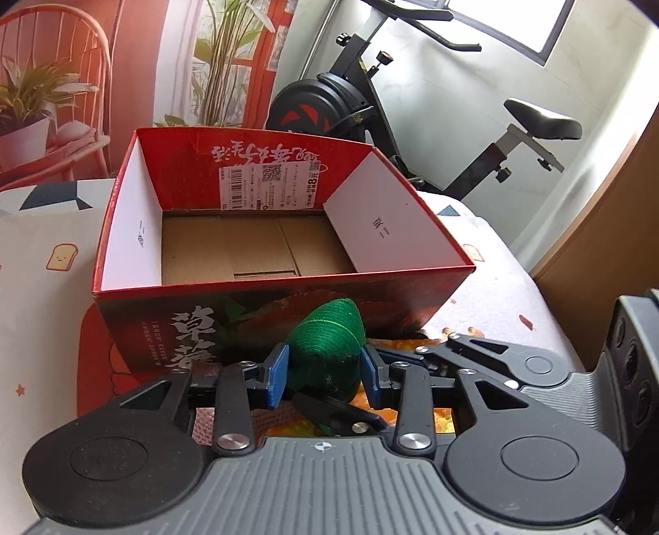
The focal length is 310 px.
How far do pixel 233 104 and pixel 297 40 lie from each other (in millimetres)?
642

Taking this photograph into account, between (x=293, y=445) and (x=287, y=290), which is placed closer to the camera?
(x=293, y=445)

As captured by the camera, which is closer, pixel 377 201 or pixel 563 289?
pixel 377 201

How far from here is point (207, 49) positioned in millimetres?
541

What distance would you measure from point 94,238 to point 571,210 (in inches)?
36.46

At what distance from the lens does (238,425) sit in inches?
2.59

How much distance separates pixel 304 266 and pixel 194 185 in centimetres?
16.9

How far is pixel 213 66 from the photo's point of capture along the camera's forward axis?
1.946ft

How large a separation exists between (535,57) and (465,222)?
879 mm

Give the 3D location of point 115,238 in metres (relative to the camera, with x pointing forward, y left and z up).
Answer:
(0.180, 0.147, 0.028)

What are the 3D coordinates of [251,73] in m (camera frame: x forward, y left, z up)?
(0.690, 0.200, 0.562)

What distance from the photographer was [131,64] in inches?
17.01

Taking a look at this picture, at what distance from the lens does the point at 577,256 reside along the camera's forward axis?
463 millimetres

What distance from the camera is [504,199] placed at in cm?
101.4

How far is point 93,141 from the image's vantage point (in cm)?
49.3

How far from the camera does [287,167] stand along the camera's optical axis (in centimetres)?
36.7

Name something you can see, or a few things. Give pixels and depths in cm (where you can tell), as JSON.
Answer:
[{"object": "patterned tablecloth", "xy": [42, 288]}, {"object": "exercise bike", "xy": [515, 135], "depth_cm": 67.7}, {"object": "green knitted cone-shaped toy", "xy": [326, 345], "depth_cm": 14.3}, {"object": "red box", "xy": [122, 231], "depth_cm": 19.6}]

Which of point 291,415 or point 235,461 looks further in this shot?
point 291,415
